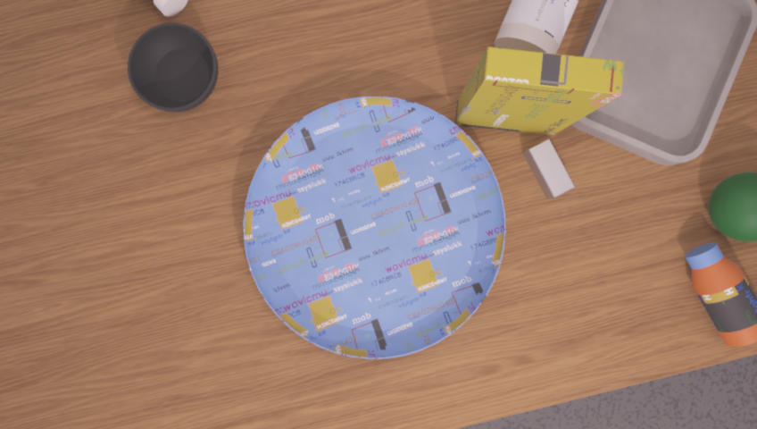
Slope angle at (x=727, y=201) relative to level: 62 deg
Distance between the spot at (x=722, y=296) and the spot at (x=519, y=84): 30 cm
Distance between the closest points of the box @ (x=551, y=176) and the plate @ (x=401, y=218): 4 cm
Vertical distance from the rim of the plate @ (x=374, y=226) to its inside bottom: 2 cm
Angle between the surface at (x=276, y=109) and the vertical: 90 deg
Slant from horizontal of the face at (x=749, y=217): 37 deg
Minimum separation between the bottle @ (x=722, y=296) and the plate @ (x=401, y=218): 18 cm
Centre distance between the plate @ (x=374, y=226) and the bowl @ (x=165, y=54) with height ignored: 25 cm
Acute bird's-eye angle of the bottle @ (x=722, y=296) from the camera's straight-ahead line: 25 deg
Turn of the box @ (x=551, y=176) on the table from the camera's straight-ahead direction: 23 deg
